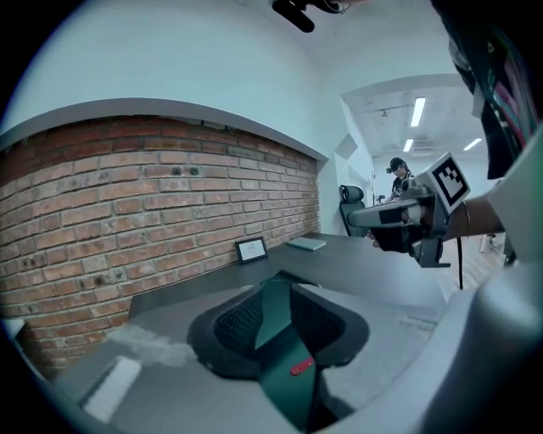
Give me the range from the camera to pixel (200, 112).
A. 0.514 metres
B. 0.359 metres
C. 0.175 metres
D. 0.251 metres
B.
Give me the range from the camera to pixel (266, 125).
A. 1.096 metres
B. 0.537 metres
B.
Give me the range from the camera to pixel (171, 209).
A. 0.200 metres
B. 0.401 metres
B.
Give me the range from the camera to pixel (190, 192).
A. 0.276 metres
B. 0.447 metres
B.
Give me the range from the camera to pixel (319, 203).
A. 0.666 metres
B. 1.162 metres
B.
